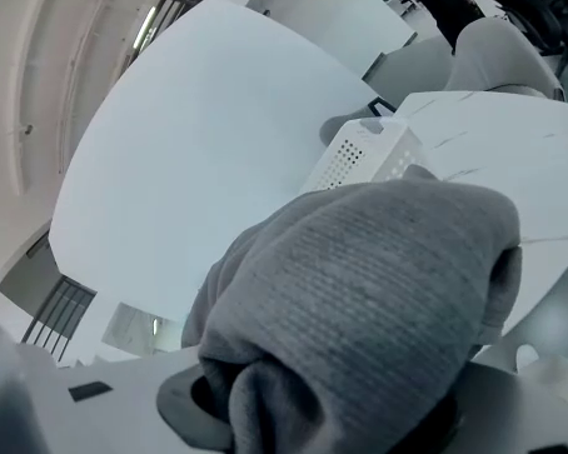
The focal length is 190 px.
**Question:** is the surface at column 150, row 310 behind the surface at column 162, row 99 depth-wise
**Answer:** Yes

**Question:** is the surface at column 131, row 238 behind the surface at column 164, row 121 depth-wise
**Answer:** Yes

**Question:** is the surface at column 268, row 141 behind the surface at column 452, row 141 depth-wise
**Answer:** Yes

**Question:** i need the depth for the surface at column 210, row 161
Reply in plain English.
**Answer:** From the lens, the surface at column 210, row 161 is about 1.47 meters away.

**Question:** What's the 3D distance the surface at column 162, row 99 to the surface at column 150, row 310? Reply in plain English.
**Answer:** The actual distance between the surface at column 162, row 99 and the surface at column 150, row 310 is close to 2.98 meters.

**Question:** Q: distance between the surface at column 452, row 141 and the surface at column 131, row 238? Reply in plain English.
**Answer:** Going straight from the surface at column 452, row 141 to the surface at column 131, row 238 covers 2.62 meters.

**Question:** How far off is the surface at column 268, row 141 from the surface at column 210, row 161? Reply in plain English.
**Answer:** The surface at column 210, row 161 and the surface at column 268, row 141 sit about 0.48 meters from each other.

